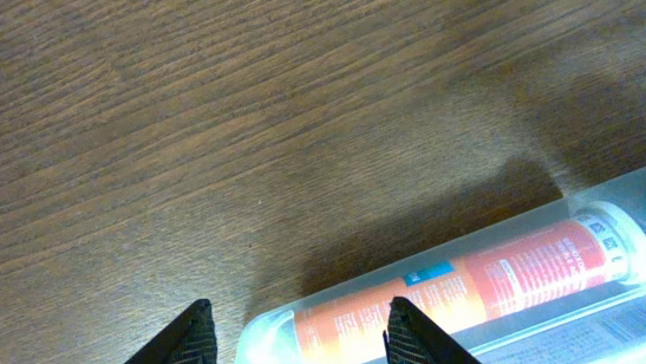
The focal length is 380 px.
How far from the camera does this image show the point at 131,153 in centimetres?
15.3

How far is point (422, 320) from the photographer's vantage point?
0.262 feet

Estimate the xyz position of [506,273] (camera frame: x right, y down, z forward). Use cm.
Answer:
(6.9, 3.5, 14.8)

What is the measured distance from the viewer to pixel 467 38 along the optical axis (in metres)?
0.15

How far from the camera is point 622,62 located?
0.17 meters

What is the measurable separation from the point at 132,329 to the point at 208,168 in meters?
0.09

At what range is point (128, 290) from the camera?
17.0cm

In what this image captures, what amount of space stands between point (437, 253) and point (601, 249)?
0.06 meters

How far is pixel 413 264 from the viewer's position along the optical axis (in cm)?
17.5

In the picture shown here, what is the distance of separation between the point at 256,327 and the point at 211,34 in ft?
0.42

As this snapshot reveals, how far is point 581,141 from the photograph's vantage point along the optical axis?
0.17m

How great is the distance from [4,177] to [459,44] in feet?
0.63

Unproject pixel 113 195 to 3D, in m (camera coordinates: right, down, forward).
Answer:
(-0.088, 0.006, 0.157)

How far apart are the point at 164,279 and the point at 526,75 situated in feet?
0.59

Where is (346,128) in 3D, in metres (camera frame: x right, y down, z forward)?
(0.010, -0.022, 0.160)

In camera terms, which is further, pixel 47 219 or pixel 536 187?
pixel 536 187

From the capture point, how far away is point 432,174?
0.17 meters

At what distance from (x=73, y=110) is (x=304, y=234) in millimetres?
107

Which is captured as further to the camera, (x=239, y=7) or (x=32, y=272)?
(x=32, y=272)

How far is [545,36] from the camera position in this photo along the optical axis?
0.519 feet
